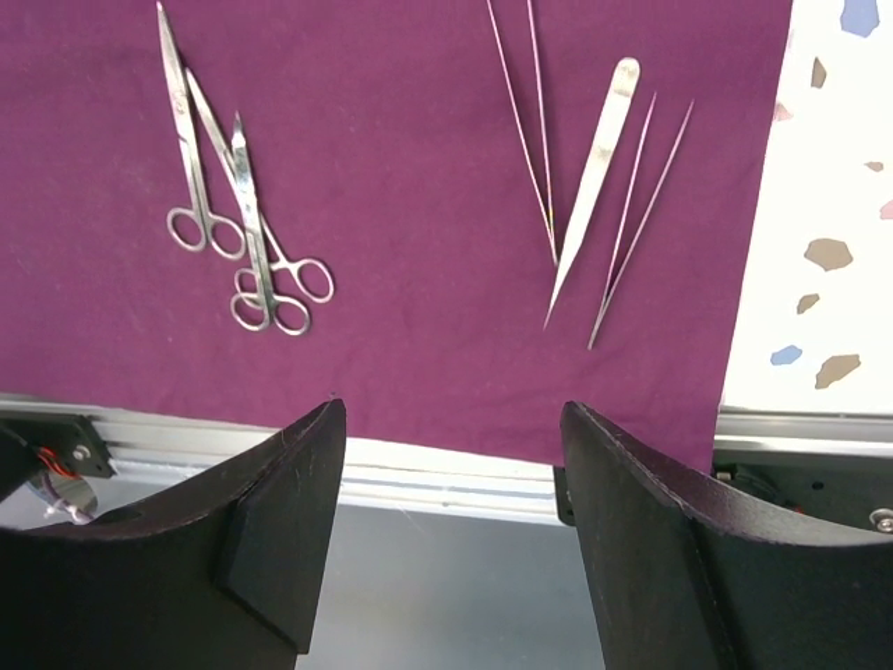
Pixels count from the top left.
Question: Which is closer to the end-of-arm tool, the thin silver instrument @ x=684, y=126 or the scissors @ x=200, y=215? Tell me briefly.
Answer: the thin silver instrument

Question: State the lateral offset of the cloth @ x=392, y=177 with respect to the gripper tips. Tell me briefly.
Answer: 3 centimetres to the left.

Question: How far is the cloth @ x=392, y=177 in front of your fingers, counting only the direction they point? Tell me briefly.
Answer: 17 centimetres in the pointing direction.

